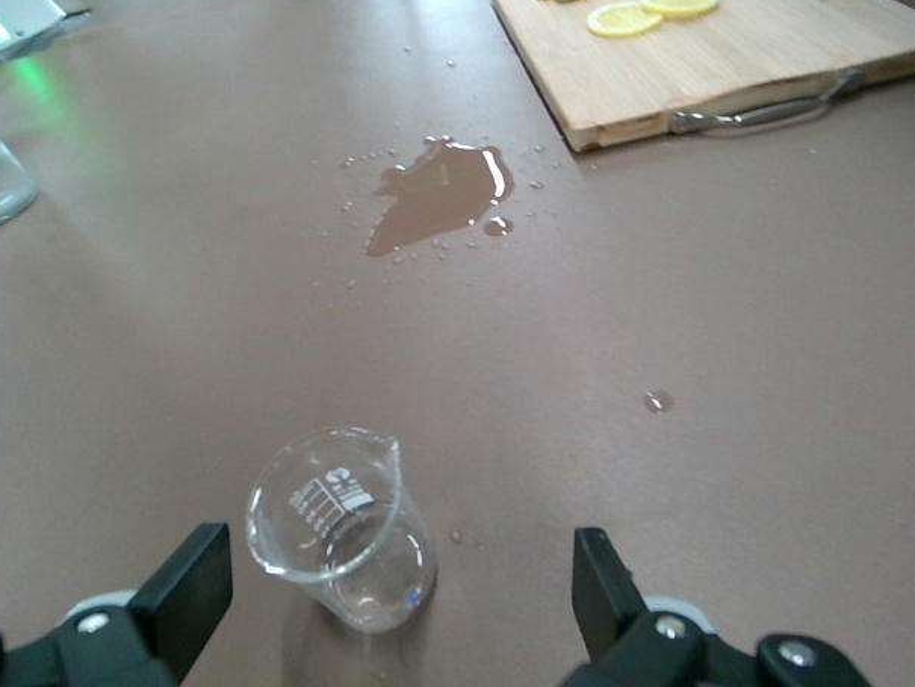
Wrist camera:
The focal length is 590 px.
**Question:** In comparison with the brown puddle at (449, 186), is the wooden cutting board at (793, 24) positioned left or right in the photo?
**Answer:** right

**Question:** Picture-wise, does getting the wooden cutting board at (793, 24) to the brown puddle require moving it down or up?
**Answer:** down

